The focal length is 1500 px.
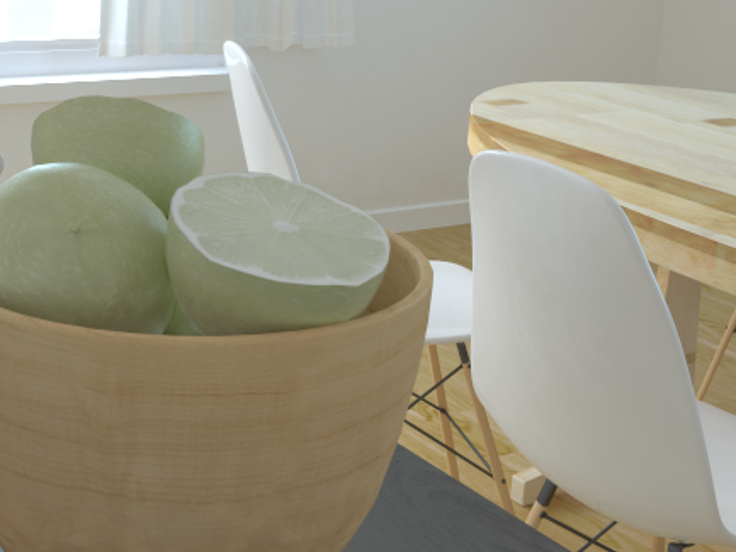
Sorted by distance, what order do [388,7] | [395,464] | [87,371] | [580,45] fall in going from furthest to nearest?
1. [580,45]
2. [388,7]
3. [395,464]
4. [87,371]

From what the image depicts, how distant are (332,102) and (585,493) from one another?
8.89 feet

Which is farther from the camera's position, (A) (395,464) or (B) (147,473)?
(A) (395,464)

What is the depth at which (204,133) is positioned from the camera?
4.22 metres

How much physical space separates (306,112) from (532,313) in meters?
2.68

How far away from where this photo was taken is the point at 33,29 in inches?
155

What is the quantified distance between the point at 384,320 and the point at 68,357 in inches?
4.6

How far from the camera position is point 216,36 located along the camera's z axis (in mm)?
3994

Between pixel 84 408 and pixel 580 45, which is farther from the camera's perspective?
pixel 580 45

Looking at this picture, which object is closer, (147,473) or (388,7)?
(147,473)

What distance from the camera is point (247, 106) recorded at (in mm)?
2334

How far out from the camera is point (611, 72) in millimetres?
5075

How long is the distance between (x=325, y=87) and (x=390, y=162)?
357mm

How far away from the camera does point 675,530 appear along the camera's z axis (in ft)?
5.85

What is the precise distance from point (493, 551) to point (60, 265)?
26cm

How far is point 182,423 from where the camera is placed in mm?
533

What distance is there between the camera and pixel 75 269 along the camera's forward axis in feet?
1.81

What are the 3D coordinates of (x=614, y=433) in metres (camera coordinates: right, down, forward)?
(0.28, 0.18, 1.77)

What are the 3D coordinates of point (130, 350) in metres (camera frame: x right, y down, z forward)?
(-0.08, 0.03, 0.52)

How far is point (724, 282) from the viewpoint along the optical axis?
2091 mm

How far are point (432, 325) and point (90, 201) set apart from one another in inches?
77.3

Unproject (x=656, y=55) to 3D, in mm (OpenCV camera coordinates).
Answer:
(998, -764, 5178)

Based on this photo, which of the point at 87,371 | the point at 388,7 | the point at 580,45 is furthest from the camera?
the point at 580,45
